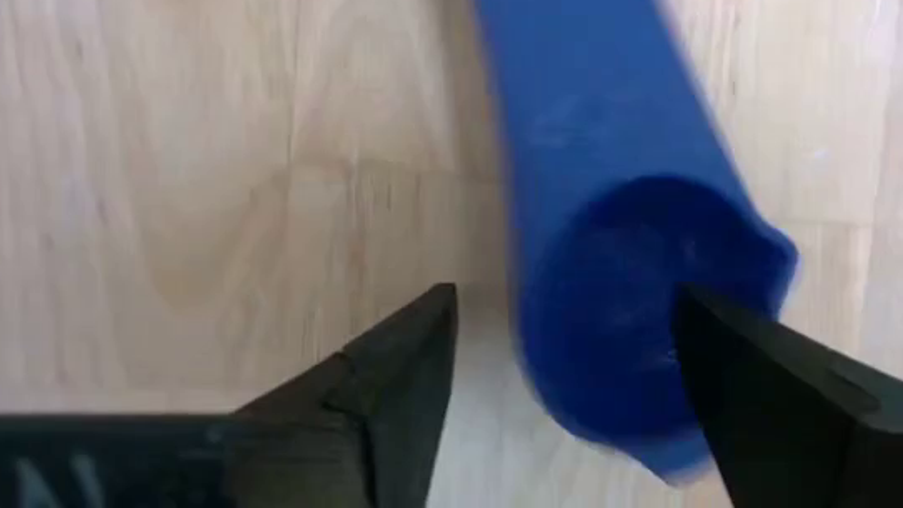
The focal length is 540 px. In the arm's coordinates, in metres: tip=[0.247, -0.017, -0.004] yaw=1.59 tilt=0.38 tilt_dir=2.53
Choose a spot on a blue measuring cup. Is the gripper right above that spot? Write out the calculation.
Blue measuring cup: at (617, 225)
Going straight down, the gripper lands at: (561, 303)
Gap right in the picture ≈ 0.008 m
Gap up in the picture ≈ 0.016 m
Picture right, in the arm's axes = (cos(yaw), sin(yaw)) = (cos(1.59), sin(1.59)) = (-0.019, 1.000)
Picture up, in the arm's axes = (-sin(yaw), cos(yaw)) = (-1.000, -0.019)
Move = gap right × picture right + gap up × picture up = 0.008 × (-0.019, 1.000) + 0.016 × (-1.000, -0.019) = (-0.016, 0.008) m
Target = tip + move = (0.247, -0.017) + (-0.016, 0.008) = (0.231, -0.009) m
Distance to move = √((-0.016)² + 0.008²) = 0.018 m
Lined up (within 0.02 m)? 0.018 < 0.02, so yes
